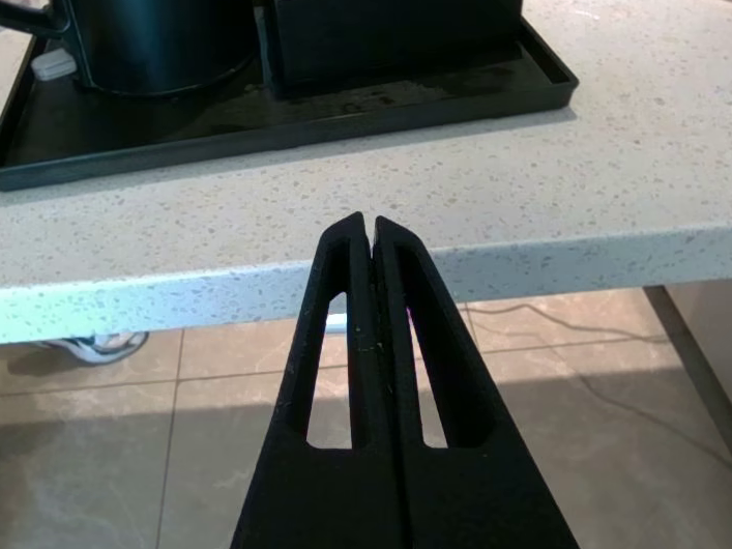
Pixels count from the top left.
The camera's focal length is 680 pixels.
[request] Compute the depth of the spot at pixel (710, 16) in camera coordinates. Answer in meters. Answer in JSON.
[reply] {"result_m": 0.501}
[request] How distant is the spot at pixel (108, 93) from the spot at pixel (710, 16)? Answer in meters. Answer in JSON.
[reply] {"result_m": 0.434}
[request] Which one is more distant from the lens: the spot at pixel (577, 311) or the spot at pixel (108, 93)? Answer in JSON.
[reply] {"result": "spot at pixel (577, 311)"}
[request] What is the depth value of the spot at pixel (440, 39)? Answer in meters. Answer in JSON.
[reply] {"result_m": 0.461}
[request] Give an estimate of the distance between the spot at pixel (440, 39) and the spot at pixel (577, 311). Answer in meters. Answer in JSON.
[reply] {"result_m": 1.045}
